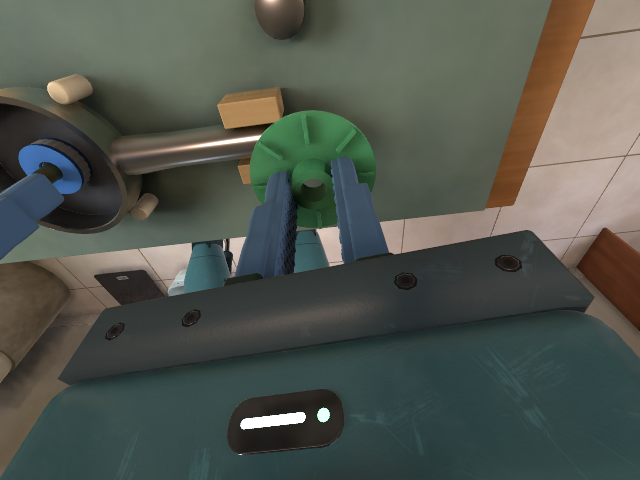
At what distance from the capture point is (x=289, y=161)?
5.70 inches

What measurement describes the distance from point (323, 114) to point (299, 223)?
65 millimetres

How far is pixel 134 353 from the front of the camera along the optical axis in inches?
2.47

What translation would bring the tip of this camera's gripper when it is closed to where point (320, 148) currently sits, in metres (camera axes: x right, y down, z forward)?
(0.004, -0.015, -0.009)

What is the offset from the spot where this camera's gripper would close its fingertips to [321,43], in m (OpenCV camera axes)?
(0.005, -0.100, 0.037)

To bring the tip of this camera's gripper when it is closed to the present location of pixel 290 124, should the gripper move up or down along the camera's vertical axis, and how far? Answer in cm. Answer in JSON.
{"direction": "up", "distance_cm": 2.4}

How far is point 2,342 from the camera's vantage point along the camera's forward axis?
4.220 ft

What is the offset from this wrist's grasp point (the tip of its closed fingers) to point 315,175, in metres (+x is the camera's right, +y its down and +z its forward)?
(0.001, 0.000, -0.013)

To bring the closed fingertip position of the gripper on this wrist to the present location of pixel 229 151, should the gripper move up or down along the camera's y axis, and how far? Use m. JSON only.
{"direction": "up", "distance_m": 0.034}

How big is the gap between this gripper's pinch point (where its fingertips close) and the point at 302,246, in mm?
538

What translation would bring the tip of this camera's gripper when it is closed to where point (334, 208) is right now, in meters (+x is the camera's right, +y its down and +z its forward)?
(0.012, 0.013, 0.015)

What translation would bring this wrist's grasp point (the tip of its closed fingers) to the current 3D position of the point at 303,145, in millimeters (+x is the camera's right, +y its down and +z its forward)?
(-5, -16, -10)

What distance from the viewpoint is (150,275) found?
5.219 feet

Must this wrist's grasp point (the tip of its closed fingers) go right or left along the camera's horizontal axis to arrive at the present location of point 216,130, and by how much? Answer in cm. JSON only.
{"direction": "left", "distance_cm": 7.1}

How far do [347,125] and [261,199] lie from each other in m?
0.062

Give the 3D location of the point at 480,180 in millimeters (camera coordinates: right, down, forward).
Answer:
(148, -55, 258)

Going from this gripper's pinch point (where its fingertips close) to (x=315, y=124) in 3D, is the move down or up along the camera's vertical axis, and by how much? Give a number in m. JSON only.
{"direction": "up", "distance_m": 0.024}

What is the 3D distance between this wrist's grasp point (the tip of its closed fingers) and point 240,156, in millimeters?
89

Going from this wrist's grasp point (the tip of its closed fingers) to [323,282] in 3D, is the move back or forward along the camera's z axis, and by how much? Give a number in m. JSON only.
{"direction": "back", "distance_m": 0.084}

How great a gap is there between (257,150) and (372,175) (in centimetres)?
6.2
